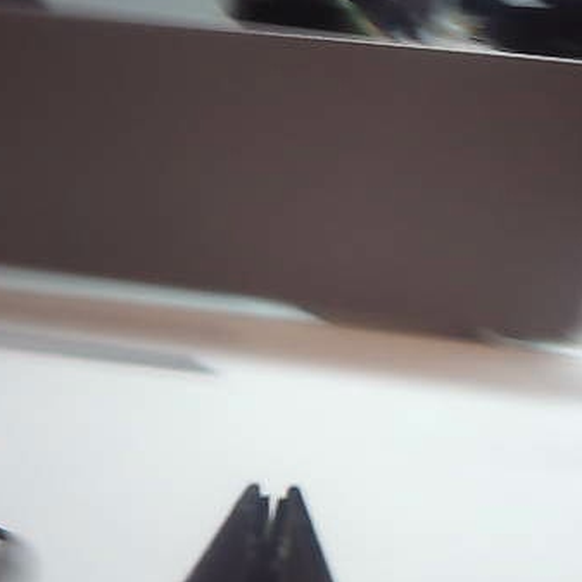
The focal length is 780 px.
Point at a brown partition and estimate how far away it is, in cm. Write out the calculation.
Position in the image: (216, 163)
Edge pixels: (221, 292), (246, 31)
Size in pixels = sqrt((246 - 221)**2 + (292 - 31)**2) = 262 px
True size ~ 31.2 cm
Distance from the camera = focal length * true size / size in pixels = 780 * 31.2 / 262 = 92.9 cm
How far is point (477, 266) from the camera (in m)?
0.90
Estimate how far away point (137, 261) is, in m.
0.94
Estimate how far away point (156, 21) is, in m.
0.83
